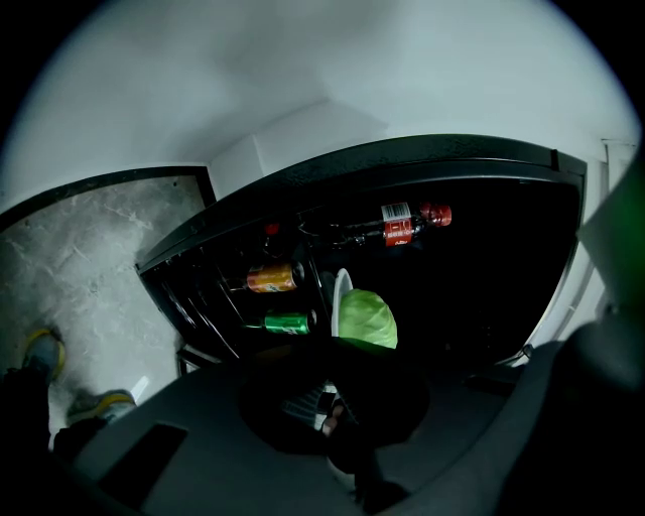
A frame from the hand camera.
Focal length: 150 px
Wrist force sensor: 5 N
Does the gap between the lens and the red-capped bottle near [403, 225] exceed 0.2 m? Write 1 for yes and 0 for no. 0
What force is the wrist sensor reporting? 5 N
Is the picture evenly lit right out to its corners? No, the corners are dark.
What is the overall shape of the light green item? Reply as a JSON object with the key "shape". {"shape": "rounded"}
Tell me the distance from the viewpoint to the orange can near [275, 278]. 0.278 m
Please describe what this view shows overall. A wide-angle view looks down into a dark compartment holding drinks and a rounded light green item next to something white. Pale surfaces surround it, and a grey marbled floor with someone's shoes is visible on the left. Part of the gripper shows at the bottom.
I'm wondering how far the red-capped bottle near [403, 225] is from the orange can near [275, 278]. 0.230 m
